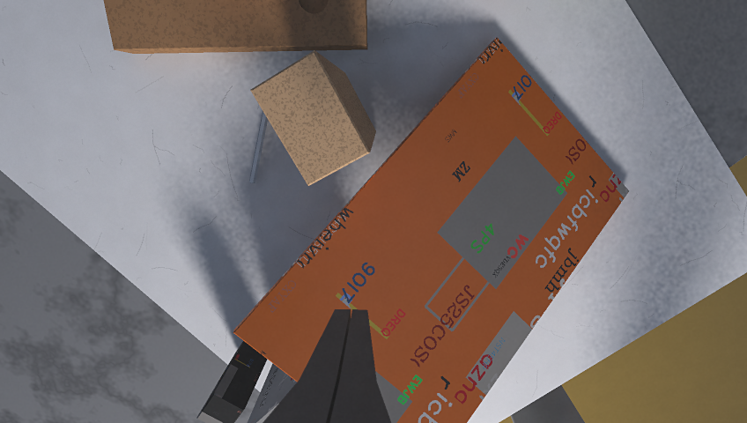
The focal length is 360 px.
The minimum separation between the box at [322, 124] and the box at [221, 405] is 180 mm.
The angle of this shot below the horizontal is 73°.
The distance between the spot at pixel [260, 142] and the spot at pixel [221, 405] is 192 mm.
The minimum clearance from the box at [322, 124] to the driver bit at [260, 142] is 28 mm.
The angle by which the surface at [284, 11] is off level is 0°.
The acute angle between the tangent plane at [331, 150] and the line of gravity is 90°.
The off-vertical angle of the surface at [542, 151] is 66°.
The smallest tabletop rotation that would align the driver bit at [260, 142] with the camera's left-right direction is 74°.
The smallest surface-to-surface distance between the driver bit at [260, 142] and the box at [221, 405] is 135 mm.
